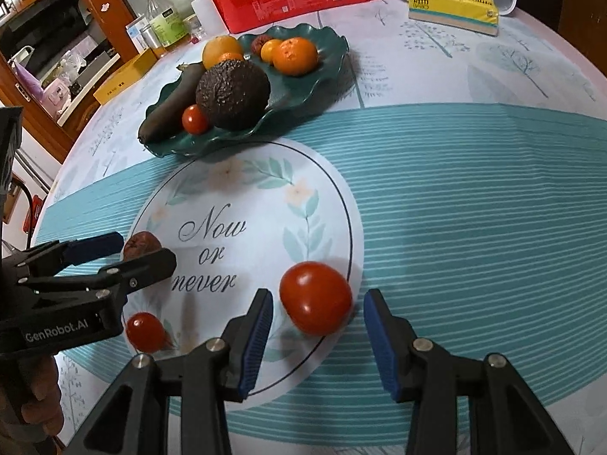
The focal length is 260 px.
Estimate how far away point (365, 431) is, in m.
0.097
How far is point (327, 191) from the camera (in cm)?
16.4
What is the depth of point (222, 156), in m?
0.203
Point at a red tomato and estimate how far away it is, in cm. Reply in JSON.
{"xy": [315, 294], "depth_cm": 11.0}
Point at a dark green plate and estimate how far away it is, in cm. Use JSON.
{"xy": [289, 92], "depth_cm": 21.4}
